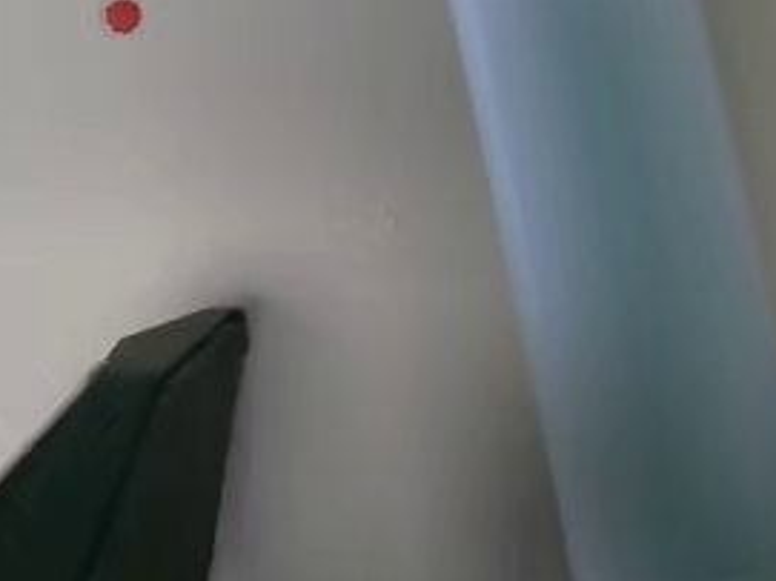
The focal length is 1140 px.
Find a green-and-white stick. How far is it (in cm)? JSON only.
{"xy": [648, 344], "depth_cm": 11.0}
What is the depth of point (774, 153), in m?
0.117
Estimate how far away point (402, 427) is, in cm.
11.9
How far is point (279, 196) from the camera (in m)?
0.121
